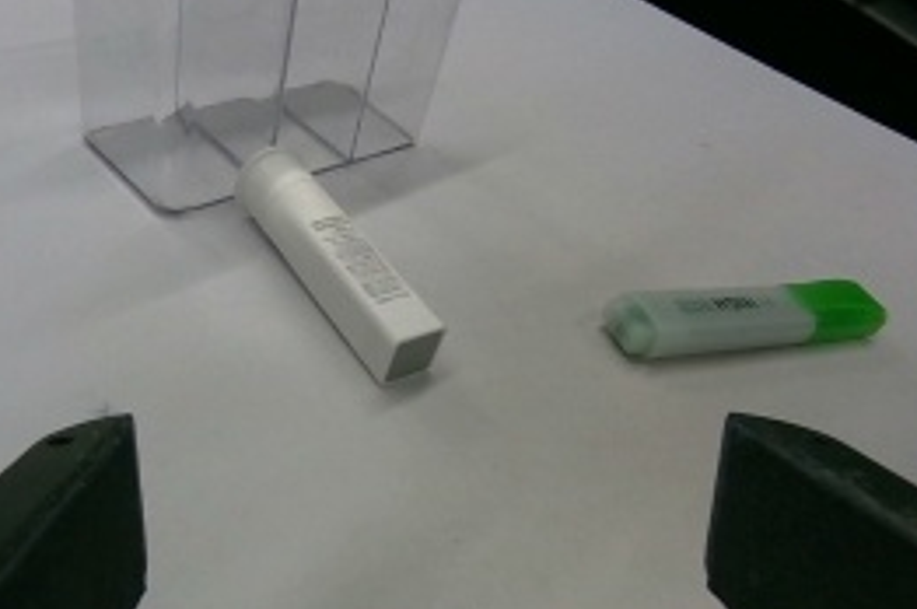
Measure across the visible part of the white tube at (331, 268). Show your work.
Actual size ≈ 2.2 cm
Edges: (309, 288), (365, 240)
Size in the image = √((365 − 309)² + (288 − 240)²) = 74 px
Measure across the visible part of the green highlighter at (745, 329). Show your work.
Actual size ≈ 2.3 cm
Edges: (743, 289), (747, 352)
Size in the image = √((747 − 743)² + (352 − 289)²) = 63 px
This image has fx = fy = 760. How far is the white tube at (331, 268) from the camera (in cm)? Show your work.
Depth = focal length × actual size / size in the image = 760 × 2.2 / 74 = 22.6 cm
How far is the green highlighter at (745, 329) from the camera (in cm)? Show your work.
Depth = focal length × actual size / size in the image = 760 × 2.3 / 63 = 27.7 cm
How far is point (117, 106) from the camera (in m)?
0.248
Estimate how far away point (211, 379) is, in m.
0.213
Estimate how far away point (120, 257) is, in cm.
23.9
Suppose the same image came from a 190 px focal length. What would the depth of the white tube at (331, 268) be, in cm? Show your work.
Depth = focal length × actual size / size in the image = 190 × 2.2 / 74 = 5.6 cm
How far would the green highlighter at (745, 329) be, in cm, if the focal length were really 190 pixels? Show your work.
Depth = focal length × actual size / size in the image = 190 × 2.3 / 63 = 6.9 cm
